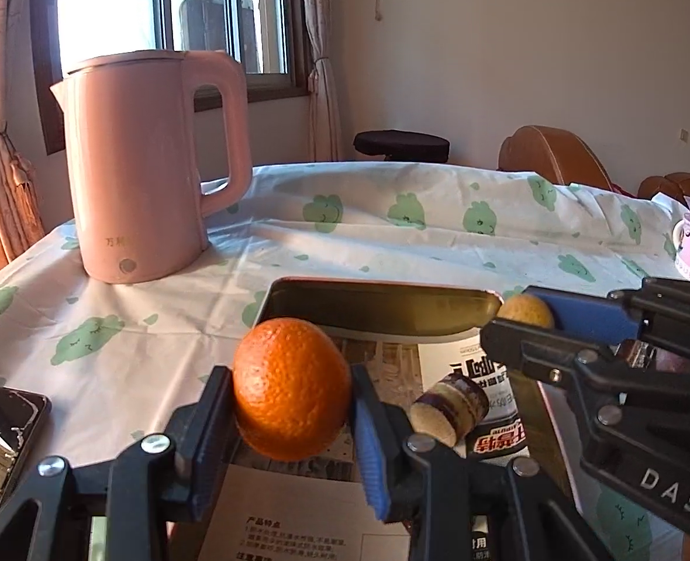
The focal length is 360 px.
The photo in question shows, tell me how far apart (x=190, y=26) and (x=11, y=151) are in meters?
1.09

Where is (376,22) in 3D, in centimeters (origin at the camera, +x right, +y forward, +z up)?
(29.6, 203.5, 179.9)

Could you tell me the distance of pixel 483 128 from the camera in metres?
2.22

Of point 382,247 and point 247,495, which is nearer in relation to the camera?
point 247,495

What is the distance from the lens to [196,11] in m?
1.19

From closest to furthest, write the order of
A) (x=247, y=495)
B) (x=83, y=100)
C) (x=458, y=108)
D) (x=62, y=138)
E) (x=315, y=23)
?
(x=247, y=495), (x=83, y=100), (x=62, y=138), (x=315, y=23), (x=458, y=108)

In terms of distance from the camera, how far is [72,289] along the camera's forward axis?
10.71 inches

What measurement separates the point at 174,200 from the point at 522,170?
173.5 centimetres

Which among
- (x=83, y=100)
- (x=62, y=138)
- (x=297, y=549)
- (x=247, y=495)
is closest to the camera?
(x=297, y=549)

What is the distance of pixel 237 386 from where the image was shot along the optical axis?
96 mm

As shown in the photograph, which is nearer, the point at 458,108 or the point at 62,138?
the point at 62,138

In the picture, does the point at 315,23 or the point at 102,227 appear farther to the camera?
the point at 315,23

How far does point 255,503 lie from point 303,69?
2.40m

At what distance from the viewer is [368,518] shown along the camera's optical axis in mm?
135

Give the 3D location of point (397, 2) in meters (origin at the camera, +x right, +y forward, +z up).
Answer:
(0.456, 1.918, 1.911)

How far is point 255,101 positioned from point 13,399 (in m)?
1.80

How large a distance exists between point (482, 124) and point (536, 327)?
2532mm

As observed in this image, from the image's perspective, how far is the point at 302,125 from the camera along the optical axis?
2.14 m

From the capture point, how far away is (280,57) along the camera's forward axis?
1918mm

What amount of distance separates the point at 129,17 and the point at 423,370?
4.795 ft

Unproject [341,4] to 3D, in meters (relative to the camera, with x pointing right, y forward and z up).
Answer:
(0.067, 2.010, 1.973)

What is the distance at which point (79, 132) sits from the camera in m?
0.22

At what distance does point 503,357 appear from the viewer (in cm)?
12.6
